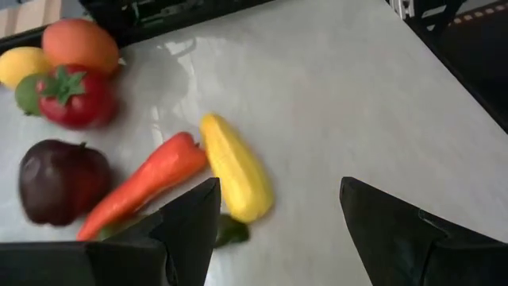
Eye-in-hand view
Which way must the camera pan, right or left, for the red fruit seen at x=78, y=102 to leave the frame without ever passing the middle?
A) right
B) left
A) right

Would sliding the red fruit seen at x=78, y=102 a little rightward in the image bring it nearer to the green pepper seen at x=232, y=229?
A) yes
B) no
A) yes

